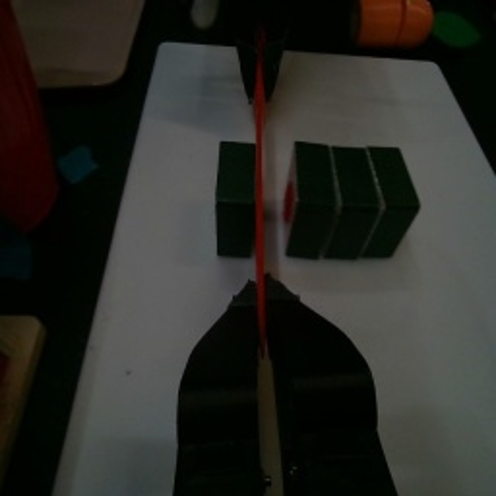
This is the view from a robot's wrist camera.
Edge to edge, the dark green block at (235, 192) spans 1.8 cm.
